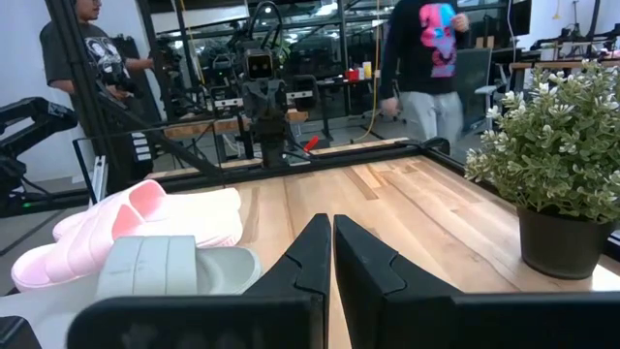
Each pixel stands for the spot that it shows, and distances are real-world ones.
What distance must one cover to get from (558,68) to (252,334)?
3.926 meters

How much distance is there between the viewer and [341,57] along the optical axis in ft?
15.284

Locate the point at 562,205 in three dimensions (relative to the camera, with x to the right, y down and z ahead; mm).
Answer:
(230, 29, 282)

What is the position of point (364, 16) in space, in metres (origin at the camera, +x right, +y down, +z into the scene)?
(0.803, -2.220, 4.474)

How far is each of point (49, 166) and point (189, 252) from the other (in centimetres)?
500.7

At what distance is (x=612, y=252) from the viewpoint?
35.7 centimetres

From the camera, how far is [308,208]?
1.868 ft

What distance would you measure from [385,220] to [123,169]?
595mm

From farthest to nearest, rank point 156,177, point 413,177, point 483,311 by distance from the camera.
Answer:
point 156,177, point 413,177, point 483,311

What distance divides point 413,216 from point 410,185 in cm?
13.0

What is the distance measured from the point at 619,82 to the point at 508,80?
3.937m

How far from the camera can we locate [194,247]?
0.925 feet

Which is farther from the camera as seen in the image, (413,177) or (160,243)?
(413,177)

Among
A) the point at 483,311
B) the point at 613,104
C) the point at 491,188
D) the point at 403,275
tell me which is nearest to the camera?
the point at 483,311

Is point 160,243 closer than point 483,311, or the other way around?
point 483,311

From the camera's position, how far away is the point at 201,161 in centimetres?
72.3

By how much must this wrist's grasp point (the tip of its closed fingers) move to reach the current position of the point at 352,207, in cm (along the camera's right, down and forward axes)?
(6.6, 4.3, 44.6)

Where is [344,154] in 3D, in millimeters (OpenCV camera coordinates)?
(94, -47, 825)

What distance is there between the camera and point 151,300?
0.035 metres

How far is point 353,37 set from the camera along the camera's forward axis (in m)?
4.559

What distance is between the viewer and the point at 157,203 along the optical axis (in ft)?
1.531

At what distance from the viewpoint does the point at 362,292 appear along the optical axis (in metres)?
0.074

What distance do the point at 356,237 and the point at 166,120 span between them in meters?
2.005

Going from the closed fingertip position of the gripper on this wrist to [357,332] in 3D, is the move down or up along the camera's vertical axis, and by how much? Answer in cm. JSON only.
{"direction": "down", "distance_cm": 2.1}

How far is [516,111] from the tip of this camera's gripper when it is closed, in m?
0.275

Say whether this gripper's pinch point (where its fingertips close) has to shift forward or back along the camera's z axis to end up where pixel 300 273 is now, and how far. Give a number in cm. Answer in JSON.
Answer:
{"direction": "back", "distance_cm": 4.5}
